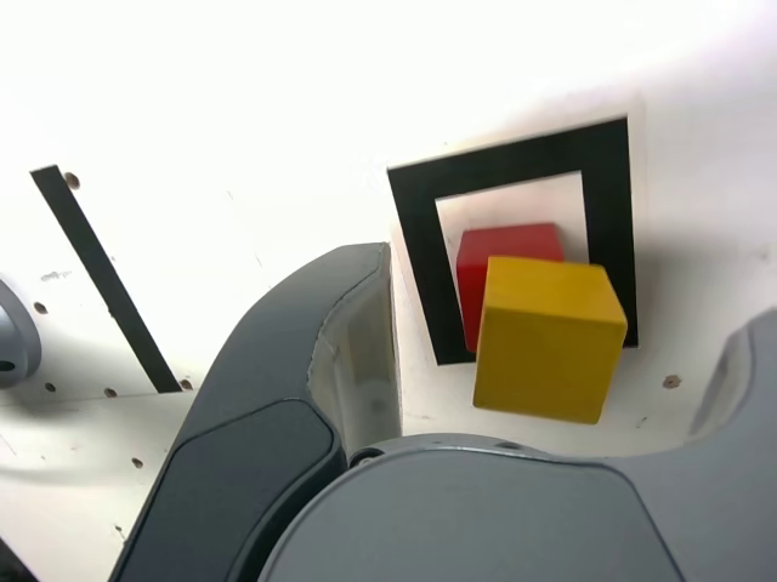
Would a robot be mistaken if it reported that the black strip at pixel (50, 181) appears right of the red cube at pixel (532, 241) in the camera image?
yes
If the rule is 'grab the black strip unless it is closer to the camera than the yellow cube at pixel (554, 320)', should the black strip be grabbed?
yes
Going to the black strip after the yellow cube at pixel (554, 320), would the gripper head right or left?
left
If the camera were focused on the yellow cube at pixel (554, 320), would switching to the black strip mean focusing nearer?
no
